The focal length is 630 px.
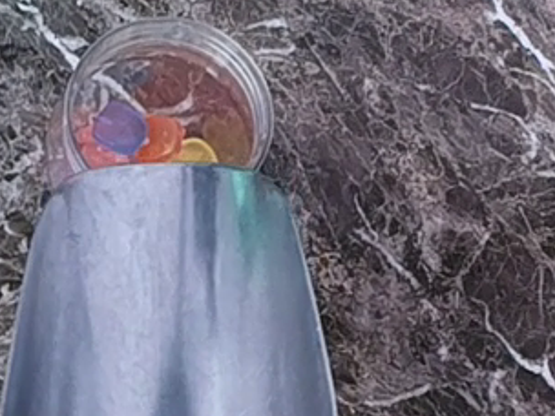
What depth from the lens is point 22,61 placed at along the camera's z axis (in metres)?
0.291

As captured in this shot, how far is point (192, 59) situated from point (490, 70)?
0.262m

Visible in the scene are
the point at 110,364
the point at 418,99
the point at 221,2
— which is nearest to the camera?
the point at 110,364

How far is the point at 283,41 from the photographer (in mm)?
340

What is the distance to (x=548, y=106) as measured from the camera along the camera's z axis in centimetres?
39.9

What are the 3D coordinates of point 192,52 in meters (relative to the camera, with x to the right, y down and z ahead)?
(-0.025, -0.048, 0.186)

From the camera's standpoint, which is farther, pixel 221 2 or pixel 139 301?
pixel 221 2

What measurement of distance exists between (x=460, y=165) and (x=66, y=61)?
0.228 meters

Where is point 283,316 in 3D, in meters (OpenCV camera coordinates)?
(0.001, 0.020, 0.115)

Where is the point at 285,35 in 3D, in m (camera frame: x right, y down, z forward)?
(0.006, -0.096, 0.341)

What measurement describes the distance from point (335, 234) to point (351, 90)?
0.272 ft

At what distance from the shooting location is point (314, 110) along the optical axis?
337 millimetres

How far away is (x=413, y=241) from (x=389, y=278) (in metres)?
0.026

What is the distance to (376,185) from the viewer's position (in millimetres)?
341

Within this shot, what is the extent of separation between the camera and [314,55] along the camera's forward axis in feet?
1.129

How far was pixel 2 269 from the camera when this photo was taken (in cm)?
26.8

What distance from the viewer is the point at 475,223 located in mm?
359

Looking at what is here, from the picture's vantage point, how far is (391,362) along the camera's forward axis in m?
0.324

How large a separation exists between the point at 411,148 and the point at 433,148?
15 millimetres

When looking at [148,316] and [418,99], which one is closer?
[148,316]

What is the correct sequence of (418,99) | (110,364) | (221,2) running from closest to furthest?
(110,364) → (221,2) → (418,99)

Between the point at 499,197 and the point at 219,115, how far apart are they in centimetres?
24.0

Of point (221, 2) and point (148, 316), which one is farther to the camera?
point (221, 2)
